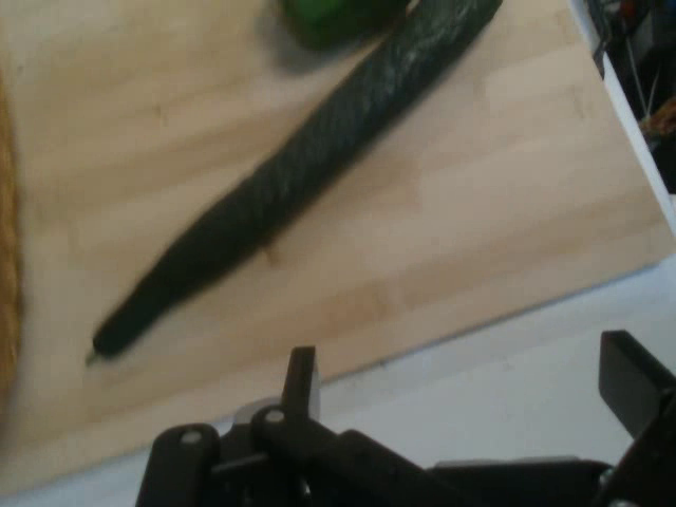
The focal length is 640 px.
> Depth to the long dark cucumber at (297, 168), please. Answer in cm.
About 35.9 cm.
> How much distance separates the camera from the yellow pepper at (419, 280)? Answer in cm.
I don't see any yellow pepper in this image.
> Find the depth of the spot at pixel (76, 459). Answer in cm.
Depth: 35.8 cm.
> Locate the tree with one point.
There isn't a tree in this view.
